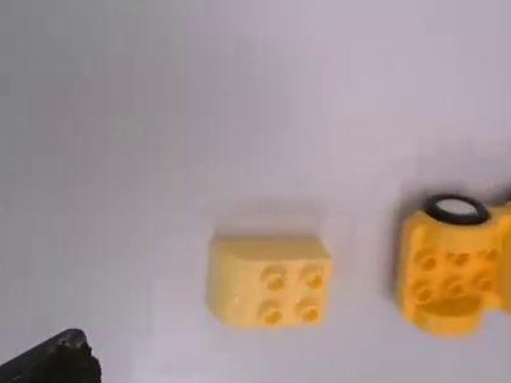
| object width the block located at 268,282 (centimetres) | 5.0 |
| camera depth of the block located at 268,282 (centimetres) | 19.6 |
